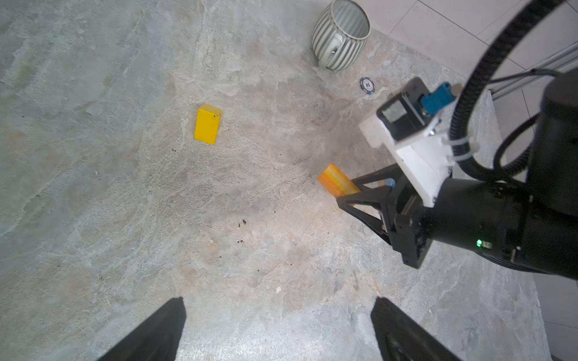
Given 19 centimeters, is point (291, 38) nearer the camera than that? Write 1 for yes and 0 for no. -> 0
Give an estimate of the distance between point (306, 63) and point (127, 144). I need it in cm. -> ~33.3 centimeters
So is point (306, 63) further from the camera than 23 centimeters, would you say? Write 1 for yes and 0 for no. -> 1
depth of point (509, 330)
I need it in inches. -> ~17.0 inches
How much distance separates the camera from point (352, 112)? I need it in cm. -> ~40.9 centimeters
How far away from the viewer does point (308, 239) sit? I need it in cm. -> ~31.8 centimeters
